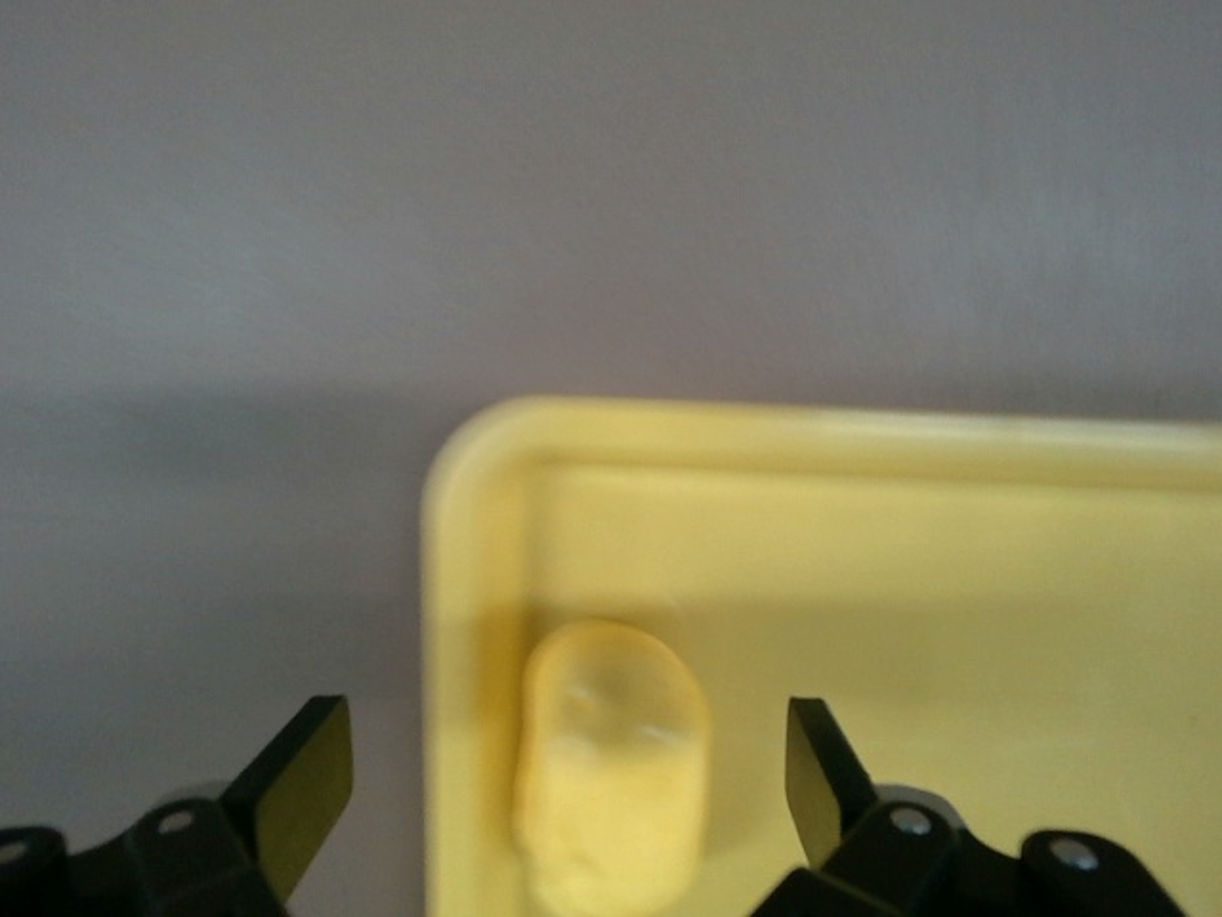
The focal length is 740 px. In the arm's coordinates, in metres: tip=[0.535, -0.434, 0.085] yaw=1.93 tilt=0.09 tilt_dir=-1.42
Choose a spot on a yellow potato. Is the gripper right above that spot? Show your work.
Yellow potato: at (611, 763)
Spot straight below the gripper: (603, 648)
Offset right in the image ≈ 0.004 m
Offset up in the image ≈ -0.028 m
Image right, in the arm's axes = (cos(yaw), sin(yaw)) = (cos(1.93), sin(1.93)) = (-0.352, 0.936)
Image up, in the arm's axes = (-sin(yaw), cos(yaw)) = (-0.936, -0.352)
Move = offset right · image right + offset up · image up = 0.004 · (-0.352, 0.936) + (-0.028) · (-0.936, -0.352) = (0.025, 0.014) m
New position = tip + move = (0.535, -0.434) + (0.025, 0.014) = (0.560, -0.420) m
Length of the move = √(0.025² + 0.014²) = 0.029 m
Lined up (within 0.02 m)? 0.029 ≥ 0.02, so no
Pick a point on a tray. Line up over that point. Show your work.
Tray: at (953, 575)
Spot straight below the gripper: (603, 648)
Offset right in the image ≈ 0.112 m
Offset up in the image ≈ 0.020 m
Image right, in the arm's axes = (cos(yaw), sin(yaw)) = (cos(1.93), sin(1.93)) = (-0.352, 0.936)
Image up, in the arm's axes = (-sin(yaw), cos(yaw)) = (-0.936, -0.352)
Move = offset right · image right + offset up · image up = 0.112 · (-0.352, 0.936) + 0.020 · (-0.936, -0.352) = (-0.058, 0.098) m
New position = tip + move = (0.535, -0.434) + (-0.058, 0.098) = (0.477, -0.336) m
Length of the move = √((-0.058)² + 0.098²) = 0.114 m
Lined up to begin with (within 0.02 m)? 0.114 ≥ 0.02, so no
